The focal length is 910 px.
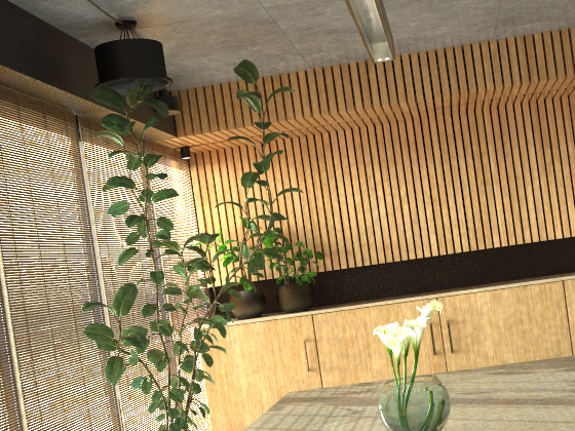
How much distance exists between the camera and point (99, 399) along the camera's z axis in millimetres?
6581

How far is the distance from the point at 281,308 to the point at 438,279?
5.58 feet

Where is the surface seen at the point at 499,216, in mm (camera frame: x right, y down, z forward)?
(2175, -1, 9224)

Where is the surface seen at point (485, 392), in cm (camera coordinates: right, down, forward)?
(100, 89, 449)

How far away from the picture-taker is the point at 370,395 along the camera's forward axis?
499 cm

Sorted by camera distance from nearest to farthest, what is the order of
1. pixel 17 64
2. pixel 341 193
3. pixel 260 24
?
pixel 17 64 < pixel 260 24 < pixel 341 193

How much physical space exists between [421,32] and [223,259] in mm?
3412

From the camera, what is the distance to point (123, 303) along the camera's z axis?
6.49 metres

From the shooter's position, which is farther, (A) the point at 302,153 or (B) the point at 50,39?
(A) the point at 302,153

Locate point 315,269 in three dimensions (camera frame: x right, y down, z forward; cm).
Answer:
(30, 57, 955)

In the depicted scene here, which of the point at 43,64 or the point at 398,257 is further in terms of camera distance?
the point at 398,257

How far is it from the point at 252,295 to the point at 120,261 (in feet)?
8.85

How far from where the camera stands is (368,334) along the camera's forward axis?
8.82m

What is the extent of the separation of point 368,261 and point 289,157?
4.48ft

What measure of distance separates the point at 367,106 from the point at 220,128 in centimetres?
138

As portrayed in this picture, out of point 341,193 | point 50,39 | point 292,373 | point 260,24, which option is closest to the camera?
point 50,39

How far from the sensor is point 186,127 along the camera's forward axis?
28.4ft

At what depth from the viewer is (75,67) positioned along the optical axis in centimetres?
655

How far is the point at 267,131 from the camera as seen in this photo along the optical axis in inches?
354

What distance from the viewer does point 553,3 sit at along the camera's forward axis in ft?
23.6

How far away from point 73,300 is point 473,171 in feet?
14.9

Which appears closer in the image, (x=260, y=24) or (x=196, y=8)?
(x=196, y=8)

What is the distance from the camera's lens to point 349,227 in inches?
375
